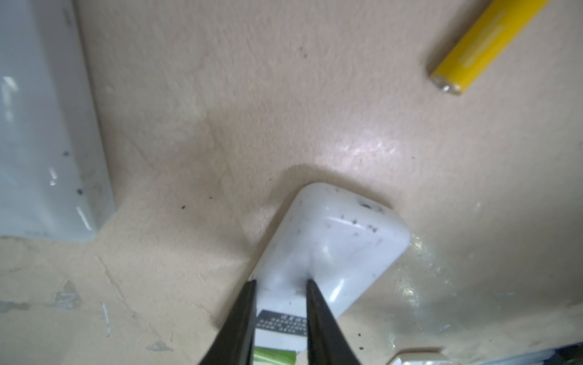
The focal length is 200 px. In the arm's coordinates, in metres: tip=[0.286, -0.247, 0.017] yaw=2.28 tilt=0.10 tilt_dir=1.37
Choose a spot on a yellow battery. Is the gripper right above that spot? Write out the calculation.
Yellow battery: at (507, 15)
Going straight down, the gripper lands at: (278, 294)
Error right in the picture ~ 0.059 m
Error up in the picture ~ 0.098 m
Picture right, in the arm's axes = (cos(yaw), sin(yaw)) = (cos(2.28), sin(2.28)) = (-0.651, 0.759)
Picture up, in the arm's axes = (-sin(yaw), cos(yaw)) = (-0.759, -0.651)
Move = error right * picture right + error up * picture up = 0.059 * (-0.651, 0.759) + 0.098 * (-0.759, -0.651) = (-0.113, -0.019) m
Target = tip + move = (0.286, -0.247) + (-0.113, -0.019) = (0.173, -0.266) m
Length of the move = sqrt((-0.113)**2 + (-0.019)**2) = 0.115 m
Lined up (within 0.02 m)? 0.115 >= 0.02, so no
